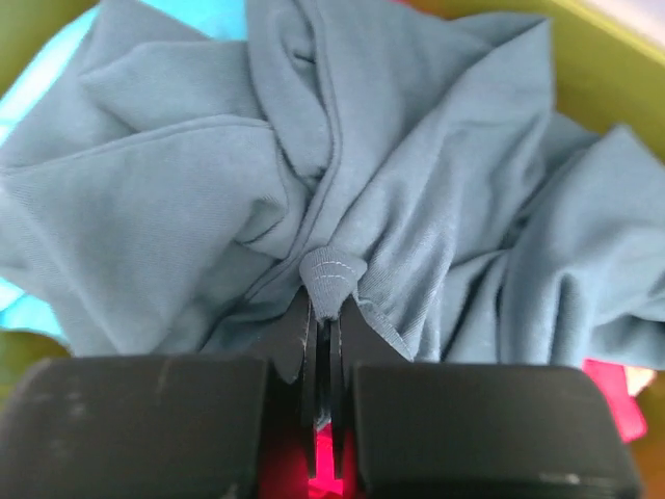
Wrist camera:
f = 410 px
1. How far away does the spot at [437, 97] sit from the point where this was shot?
About 16.0 cm
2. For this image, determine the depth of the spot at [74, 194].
About 12.3 cm
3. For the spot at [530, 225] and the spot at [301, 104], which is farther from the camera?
The spot at [530, 225]
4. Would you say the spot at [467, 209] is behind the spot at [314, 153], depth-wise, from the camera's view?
Yes
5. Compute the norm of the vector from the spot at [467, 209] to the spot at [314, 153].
About 6.5 cm
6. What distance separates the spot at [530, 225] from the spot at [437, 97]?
About 6.3 cm
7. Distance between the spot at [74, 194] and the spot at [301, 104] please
About 7.8 cm
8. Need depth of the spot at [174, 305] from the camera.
About 12.8 cm
